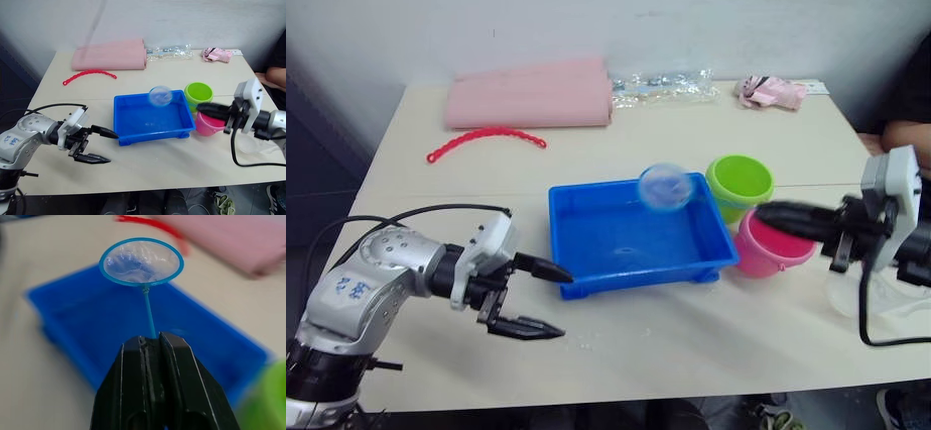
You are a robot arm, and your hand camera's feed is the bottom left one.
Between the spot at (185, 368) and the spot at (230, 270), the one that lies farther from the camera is the spot at (230, 270).
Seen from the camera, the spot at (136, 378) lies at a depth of 2.4 inches.
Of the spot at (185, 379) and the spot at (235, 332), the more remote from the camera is the spot at (235, 332).
